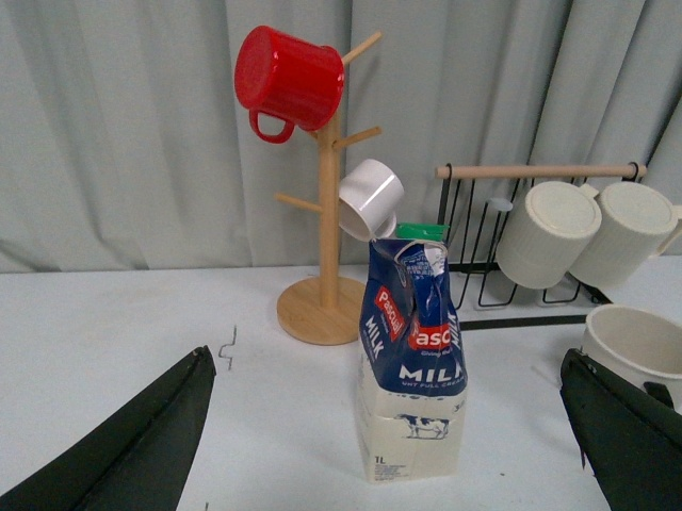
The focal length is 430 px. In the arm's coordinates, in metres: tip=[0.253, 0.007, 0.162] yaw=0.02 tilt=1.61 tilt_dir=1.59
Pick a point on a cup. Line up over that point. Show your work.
Cup: at (290, 79)
Spot straight below the gripper: below the image
Gap right in the image ≈ -0.048 m
Gap up in the image ≈ 0.285 m
Image right, in the arm's axes = (cos(yaw), sin(yaw)) = (cos(0.02), sin(0.02)) = (1.000, 0.020)
Image up, in the arm's axes = (-sin(yaw), cos(yaw)) = (-0.020, 1.000)
Move = gap right · image right + gap up · image up = -0.048 · (1.000, 0.020) + 0.285 · (-0.020, 1.000) = (-0.054, 0.284) m
Goal = tip + move = (0.253, 0.007) + (-0.054, 0.284) = (0.199, 0.291) m
Length of the move = √((-0.054)² + 0.284²) = 0.289 m
Lined up before moving (within 0.02 m)? 0.289 ≥ 0.02, so no
